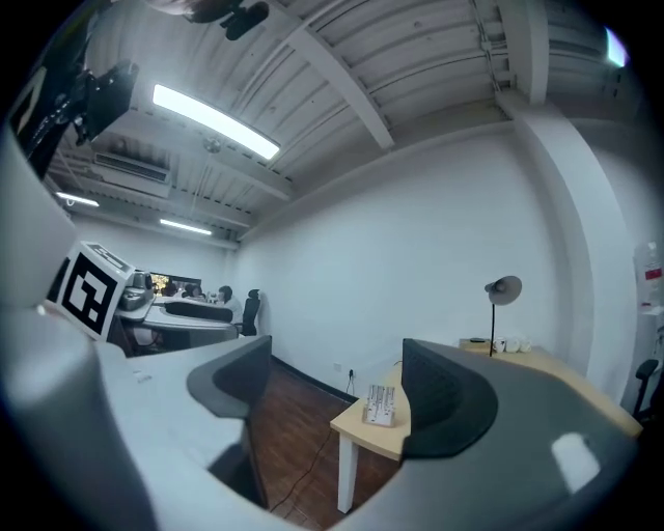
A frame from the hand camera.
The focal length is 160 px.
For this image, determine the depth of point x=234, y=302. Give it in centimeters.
approx. 226.4 centimeters
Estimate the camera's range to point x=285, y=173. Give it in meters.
approx. 2.221 meters
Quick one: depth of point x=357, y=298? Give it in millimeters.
approx. 1498 millimeters
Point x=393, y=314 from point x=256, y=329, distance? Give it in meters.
approx. 2.672 meters
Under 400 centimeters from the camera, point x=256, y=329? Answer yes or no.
yes
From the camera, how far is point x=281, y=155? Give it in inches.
approx. 71.7 inches
